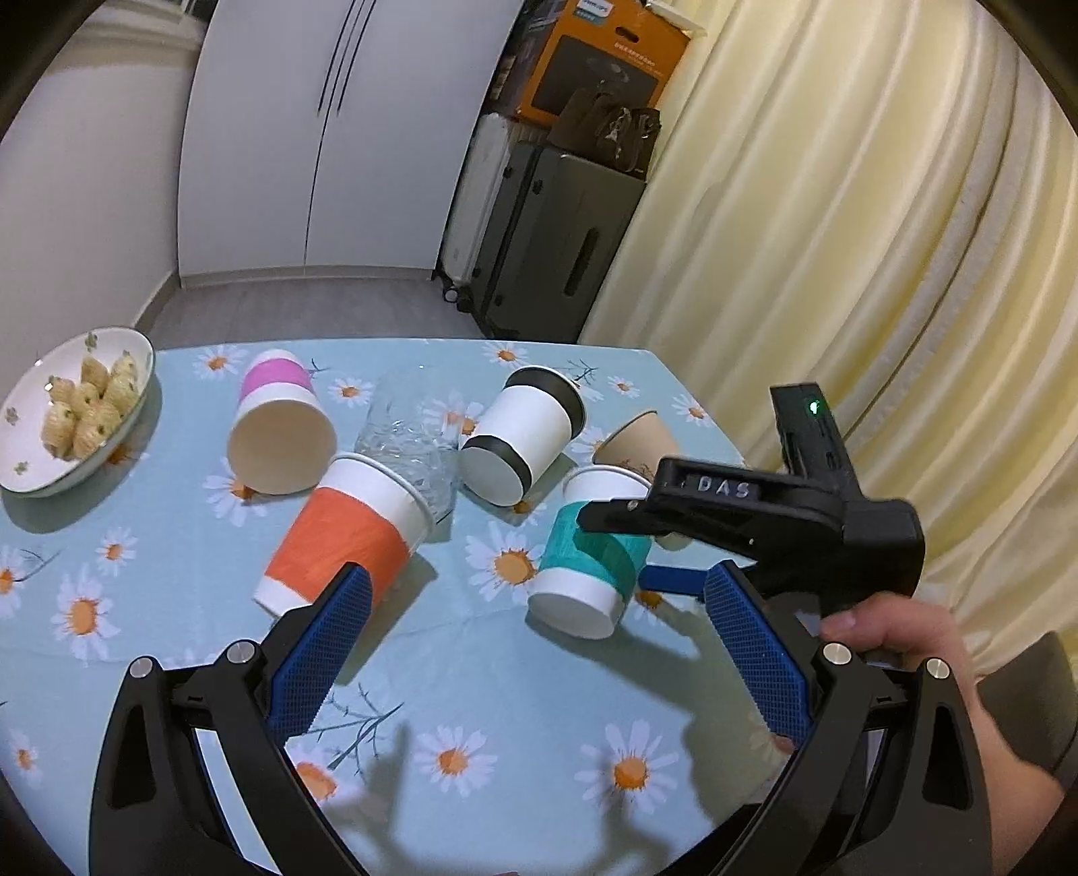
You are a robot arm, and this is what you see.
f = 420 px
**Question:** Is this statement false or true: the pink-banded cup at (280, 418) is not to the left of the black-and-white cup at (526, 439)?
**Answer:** False

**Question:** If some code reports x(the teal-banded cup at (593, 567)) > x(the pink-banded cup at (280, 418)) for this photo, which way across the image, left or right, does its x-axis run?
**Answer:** Right

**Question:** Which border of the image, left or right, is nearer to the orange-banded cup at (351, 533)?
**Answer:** Left

